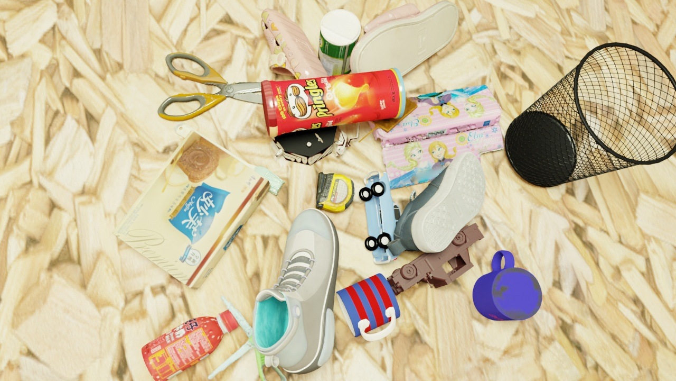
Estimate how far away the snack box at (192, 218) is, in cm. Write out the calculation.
Edges: (231, 153), (152, 263)
True size across the view ~ 21.6 cm
Size in pixels = sqrt((231 - 152)**2 + (263 - 153)**2) = 135 px
Focal length ~ 480 px
Depth = focal length * true size / size in pixels = 480 * 21.6 / 135 = 76.8 cm
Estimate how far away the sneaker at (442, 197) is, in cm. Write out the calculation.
Edges: (393, 255), (481, 166)
True size across the view ~ 20.4 cm
Size in pixels = sqrt((481 - 393)**2 + (255 - 166)**2) = 125 px
Depth = focal length * true size / size in pixels = 480 * 20.4 / 125 = 78.3 cm
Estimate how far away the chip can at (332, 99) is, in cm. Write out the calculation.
Edges: (263, 110), (405, 93)
True size across the view ~ 22.5 cm
Size in pixels = sqrt((405 - 263)**2 + (110 - 93)**2) = 143 px
Depth = focal length * true size / size in pixels = 480 * 22.5 / 143 = 75.5 cm
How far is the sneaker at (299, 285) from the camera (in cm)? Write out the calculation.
Edges: (303, 210), (294, 373)
True size across the view ~ 23.5 cm
Size in pixels = sqrt((303 - 294)**2 + (373 - 210)**2) = 163 px
Depth = focal length * true size / size in pixels = 480 * 23.5 / 163 = 69.2 cm
